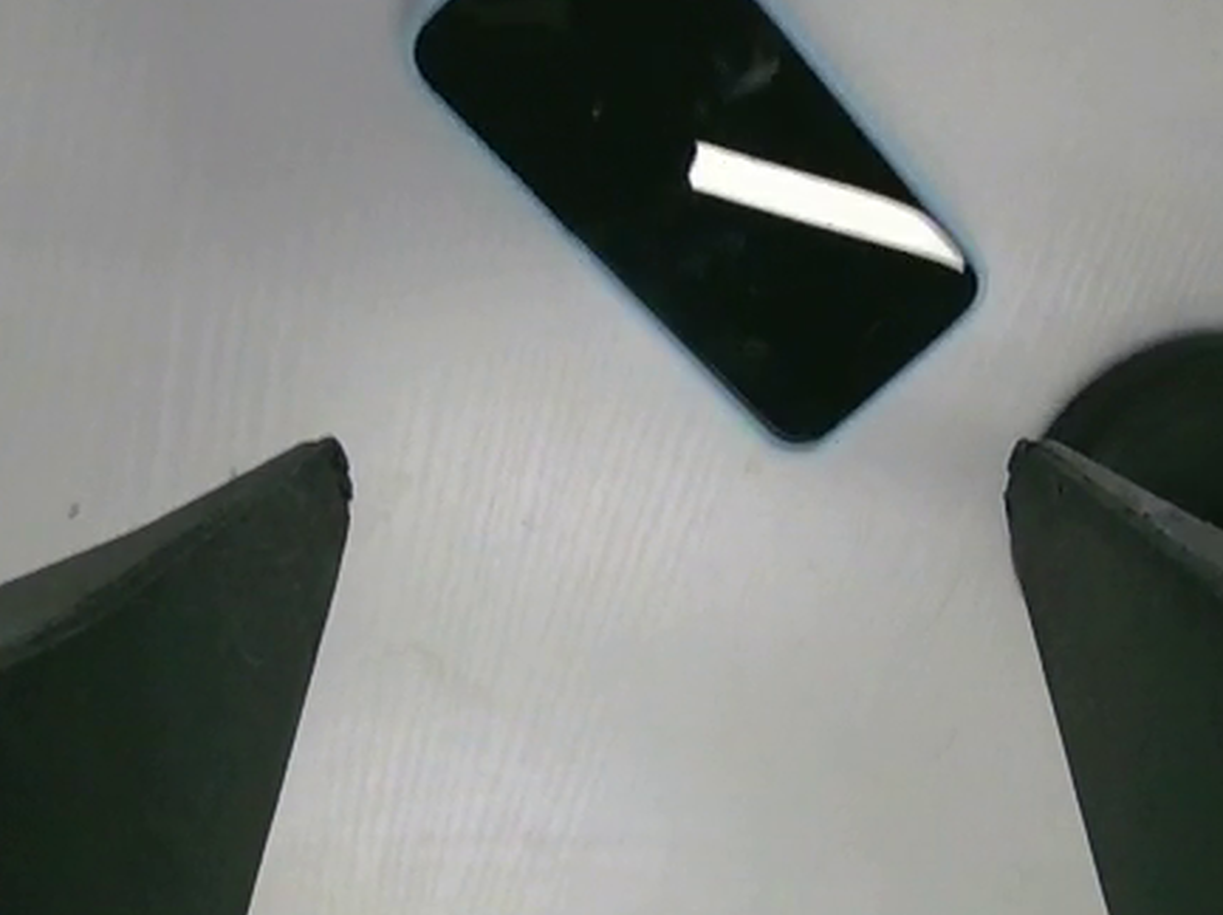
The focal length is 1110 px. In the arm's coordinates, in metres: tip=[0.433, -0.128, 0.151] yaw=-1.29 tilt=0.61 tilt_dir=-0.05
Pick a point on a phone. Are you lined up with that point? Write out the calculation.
Phone: pixel (603, 49)
Where the gripper would land if it went straight down: (562, 242)
Error right in the picture ≈ 0.011 m
Error up in the picture ≈ 0.047 m
Picture right, in the arm's axes = (cos(yaw), sin(yaw)) = (cos(-1.29), sin(-1.29)) = (0.277, -0.961)
Picture up, in the arm's axes = (-sin(yaw), cos(yaw)) = (0.961, 0.277)
Move = error right × picture right + error up × picture up = 0.011 × (0.277, -0.961) + 0.047 × (0.961, 0.277) = (0.048, 0.002) m
Target = tip + move = (0.433, -0.128) + (0.048, 0.002) = (0.481, -0.126) m
Distance to move = √(0.048² + 0.002²) = 0.048 m
Lined up (within 0.02 m)? 0.048 ≥ 0.02, so no
